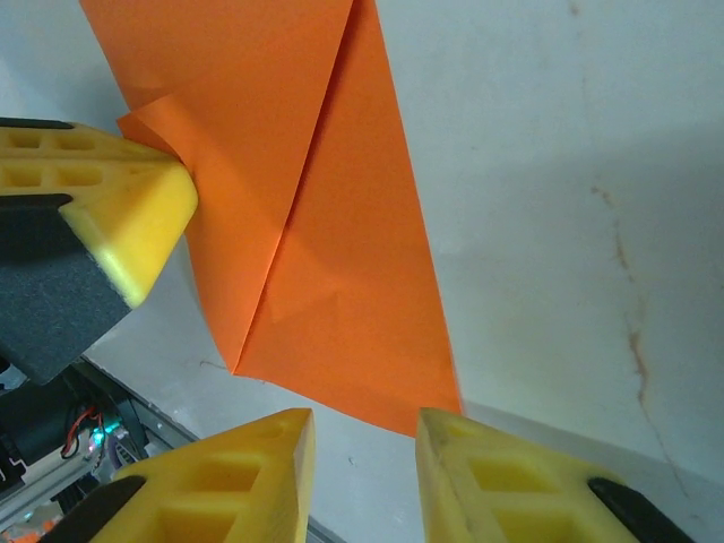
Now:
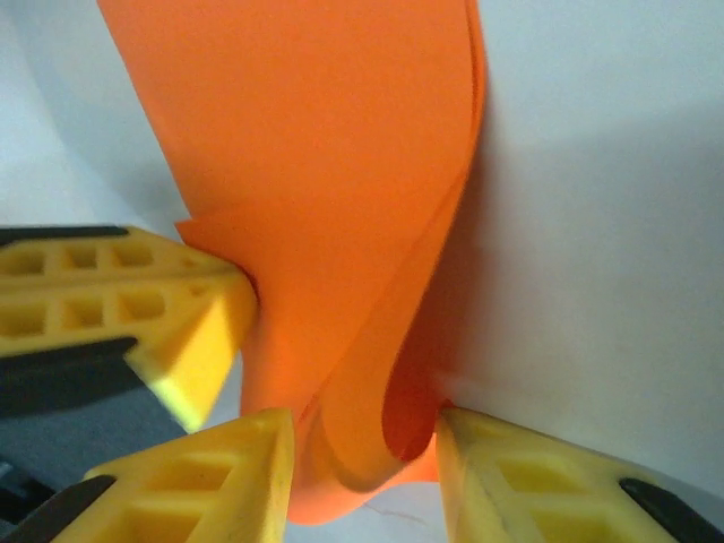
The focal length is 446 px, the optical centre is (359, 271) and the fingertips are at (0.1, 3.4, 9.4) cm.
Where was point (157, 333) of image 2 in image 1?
[93, 195]
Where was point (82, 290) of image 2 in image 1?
[22, 161]
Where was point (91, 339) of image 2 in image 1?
[26, 192]
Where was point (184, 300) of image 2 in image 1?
[121, 175]
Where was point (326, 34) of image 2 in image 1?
out of view
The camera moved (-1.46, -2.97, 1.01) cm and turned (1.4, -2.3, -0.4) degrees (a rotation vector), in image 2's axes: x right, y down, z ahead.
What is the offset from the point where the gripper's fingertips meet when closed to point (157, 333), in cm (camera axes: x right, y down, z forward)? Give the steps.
Same point in image 1: (93, 195)
Lens distortion: small
Without the rotation = (93, 195) rotated by (-1.4, 2.3, 0.4) degrees = (118, 206)
Shift in y = 206 - 333 = -127 px
Pixels from centre = 206 - 271 = -65 px
Depth = (focal length * move down - pixels from centre * move ahead) / shift = (446 * (-2.97) - (-65) * 1.01) / (-127) = (-1324.62 - (-65.65)) / (-127) = -1258.97 / (-127) = 9.9 cm
Right of the camera = (x - centre x) * depth / focal length = (157 - 359) * 9.9 / 446 = -4.5 cm
Down from the camera = (y - centre y) * depth / focal length = (333 - 271) * 9.9 / 446 = 1.4 cm
Offset = (right, down, depth) - fingertips = (-4.5, 1.4, 9.9) - (0.1, 3.4, 9.4) = (-4.6, -2.0, 0.5) cm
Between the fingers? maybe
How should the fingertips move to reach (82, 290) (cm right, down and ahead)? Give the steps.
Same point in image 1: (22, 161)
Lens distortion: small
Without the rotation = (22, 161) rotated by (-1.4, 2.3, 0.4) degrees = (52, 173)
Shift in y = 173 - 290 = -117 px
Pixels from centre = 173 - 271 = -98 px
Depth = (focal length * move down - pixels from centre * move ahead) / shift = (446 * (-2.97) - (-98) * 1.01) / (-117) = (-1324.62 - (-98.98)) / (-117) = -1225.64 / (-117) = 10.5 cm
Right of the camera = (x - centre x) * depth / focal length = (82 - 359) * 10.5 / 446 = -6.5 cm
Down from the camera = (y - centre y) * depth / focal length = (290 - 271) * 10.5 / 446 = 0.4 cm
Offset = (right, down, depth) - fingertips = (-6.5, 0.4, 10.5) - (0.1, 3.4, 9.4) = (-6.6, -3.0, 1.1) cm
Between the fingers? no
